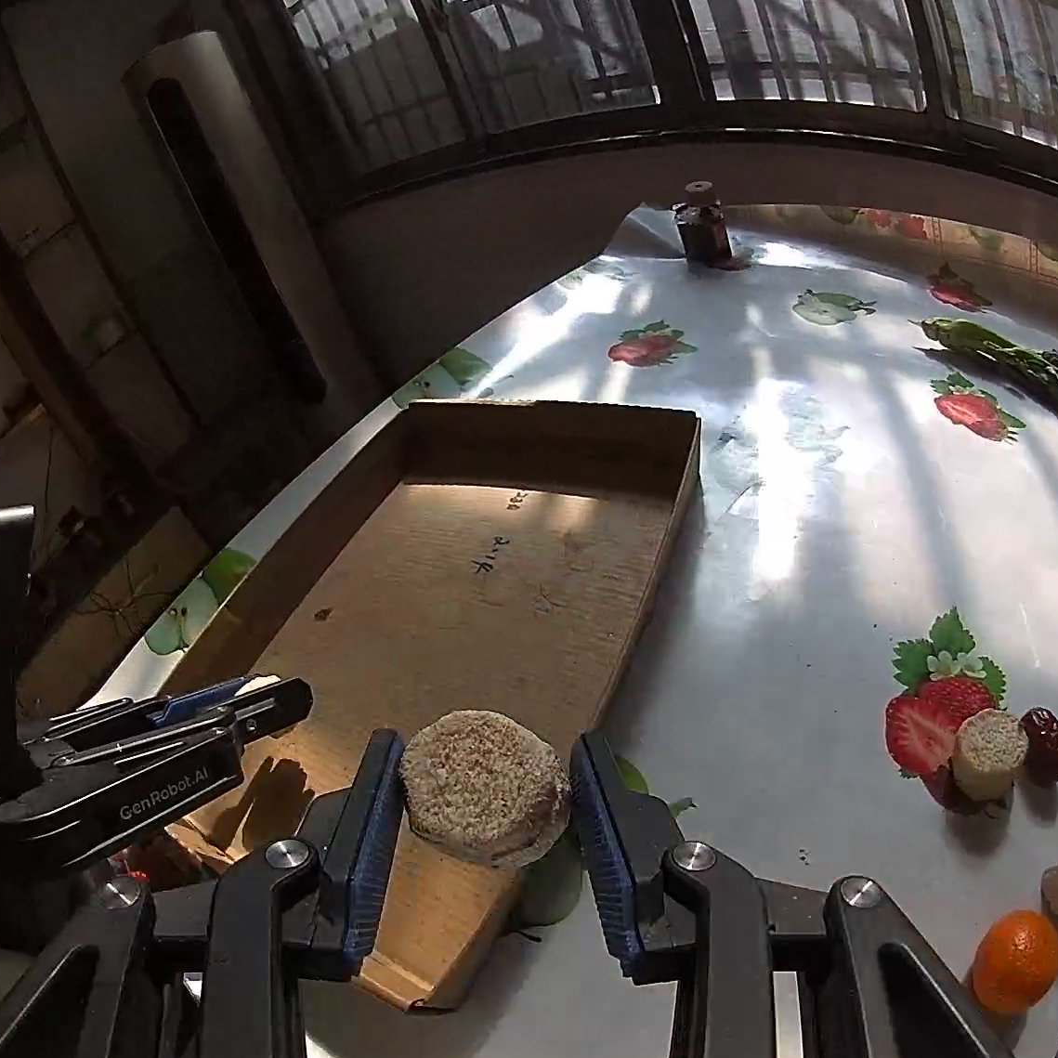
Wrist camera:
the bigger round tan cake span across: 0.04 meters
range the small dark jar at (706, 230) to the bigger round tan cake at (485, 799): 0.65 meters
